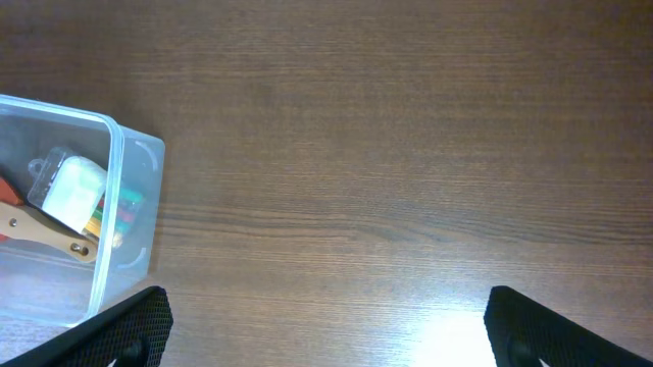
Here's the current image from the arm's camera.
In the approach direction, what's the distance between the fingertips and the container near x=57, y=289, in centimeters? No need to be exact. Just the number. 22
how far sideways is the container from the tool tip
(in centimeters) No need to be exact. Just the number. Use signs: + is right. -31
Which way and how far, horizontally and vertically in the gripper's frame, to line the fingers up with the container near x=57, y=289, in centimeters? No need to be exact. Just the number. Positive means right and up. [-31, -20]
